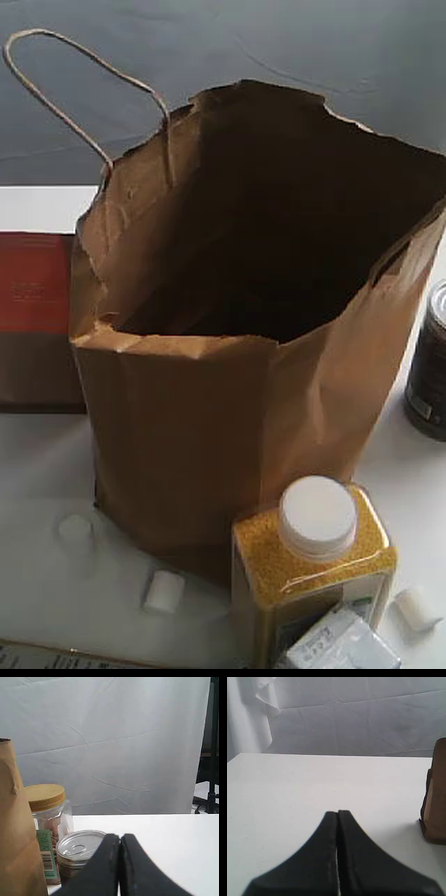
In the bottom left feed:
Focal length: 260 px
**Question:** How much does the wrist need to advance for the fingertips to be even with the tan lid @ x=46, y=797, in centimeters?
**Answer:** Approximately 30.5 cm.

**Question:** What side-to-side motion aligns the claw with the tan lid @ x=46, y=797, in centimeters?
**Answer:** Left: 11.5 cm.

